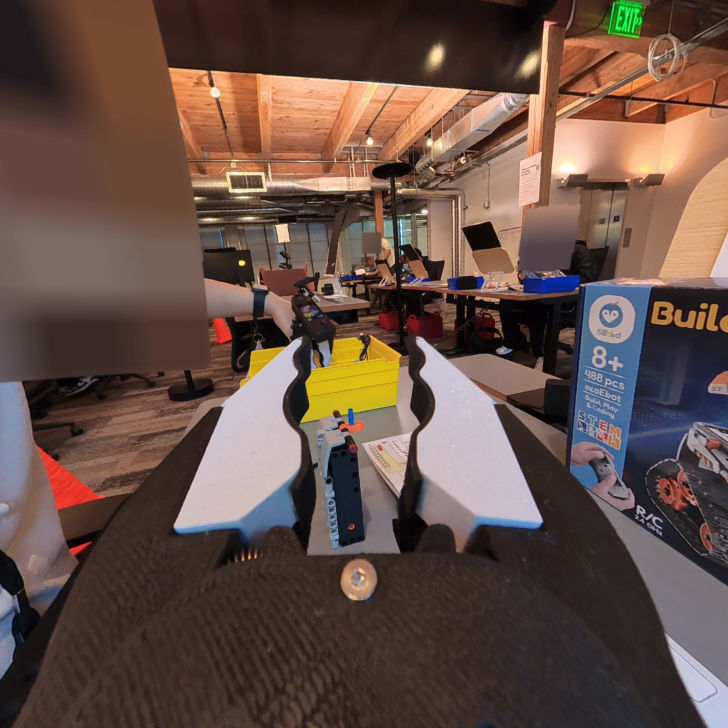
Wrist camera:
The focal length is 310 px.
Does the black-and-grey block at x=342, y=487 fall at a range of less than 0.12 m from the camera? Answer yes or no. no
Can you tell if pixel x=421, y=37 is more than 1 m away from the camera? Answer yes or no. yes
Which sits in front relative to the camera, pixel x=478, y=687 or pixel x=408, y=63? pixel x=478, y=687
distance camera pixel x=296, y=583
(in m) 0.05
Figure out whether pixel x=175, y=522 or pixel x=125, y=415 is nearer the camera. pixel x=175, y=522
Find the distance between pixel x=478, y=687 and the black-and-grey block at x=342, y=487. (in m) 0.25
How far is pixel x=492, y=87 from me, looking through this camera, in m? 2.71
distance pixel x=296, y=583 and pixel x=125, y=415
(in m) 3.10
